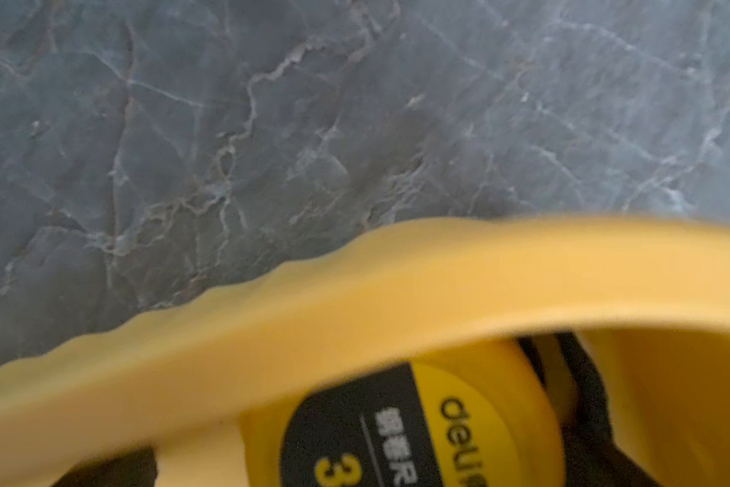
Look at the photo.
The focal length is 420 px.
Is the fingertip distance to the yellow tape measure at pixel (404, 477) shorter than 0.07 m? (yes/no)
yes

